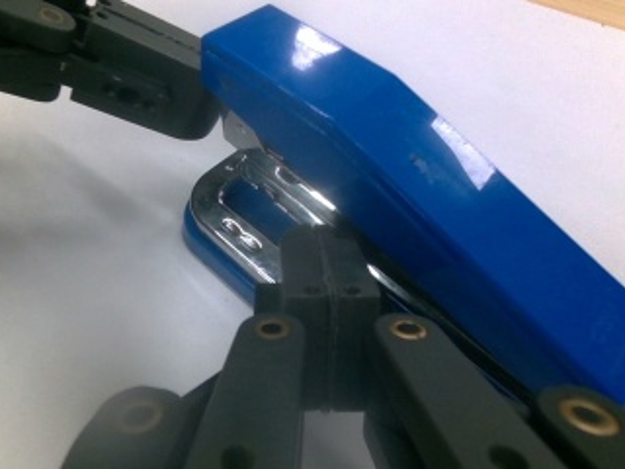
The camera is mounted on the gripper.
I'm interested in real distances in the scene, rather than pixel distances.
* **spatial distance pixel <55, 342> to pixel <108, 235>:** 1.5 in
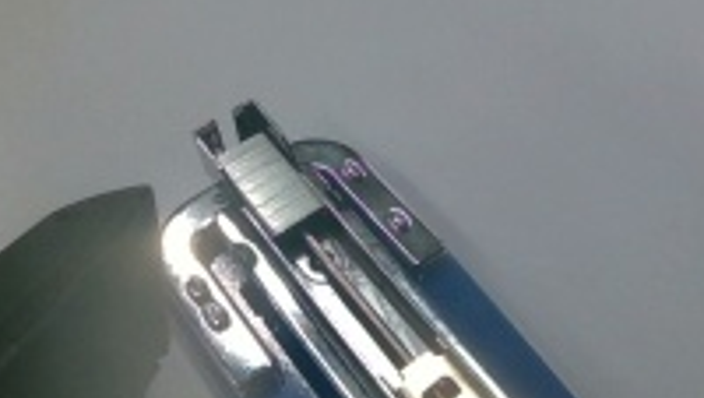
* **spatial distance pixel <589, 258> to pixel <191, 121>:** 4.4 in
